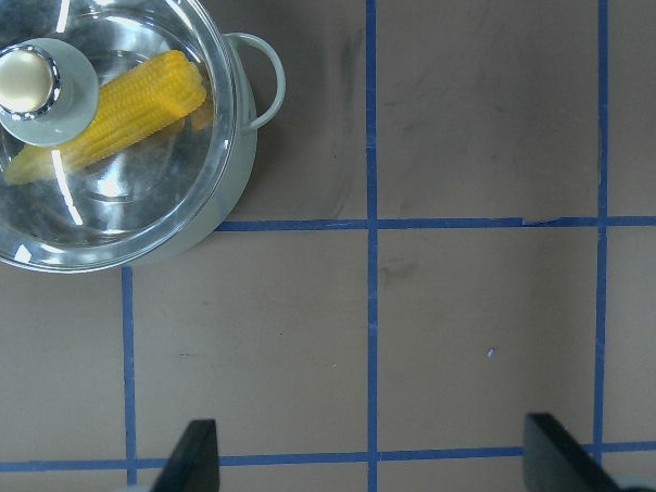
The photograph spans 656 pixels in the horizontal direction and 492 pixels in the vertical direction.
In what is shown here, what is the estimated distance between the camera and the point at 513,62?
492mm

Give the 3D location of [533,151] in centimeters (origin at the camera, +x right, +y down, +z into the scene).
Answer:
(20.7, -9.5, 50.0)

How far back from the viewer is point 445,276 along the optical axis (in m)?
0.506

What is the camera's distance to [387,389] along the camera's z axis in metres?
0.512

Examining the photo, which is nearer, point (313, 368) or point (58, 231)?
point (58, 231)

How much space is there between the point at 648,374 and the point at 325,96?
441 mm

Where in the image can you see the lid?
[142, 209]

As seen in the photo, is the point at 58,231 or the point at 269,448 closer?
the point at 58,231

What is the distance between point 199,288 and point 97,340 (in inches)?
4.45

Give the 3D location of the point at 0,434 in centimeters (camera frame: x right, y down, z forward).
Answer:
(-32.6, 18.8, 50.3)

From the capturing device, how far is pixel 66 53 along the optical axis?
313 mm

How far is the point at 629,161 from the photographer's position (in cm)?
50.4

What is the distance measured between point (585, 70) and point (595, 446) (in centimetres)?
38.9

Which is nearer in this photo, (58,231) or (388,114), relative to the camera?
(58,231)

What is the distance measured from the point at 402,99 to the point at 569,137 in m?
0.174

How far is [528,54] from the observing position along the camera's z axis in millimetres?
492

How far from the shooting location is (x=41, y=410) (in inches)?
19.77

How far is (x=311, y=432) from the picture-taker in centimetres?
51.3
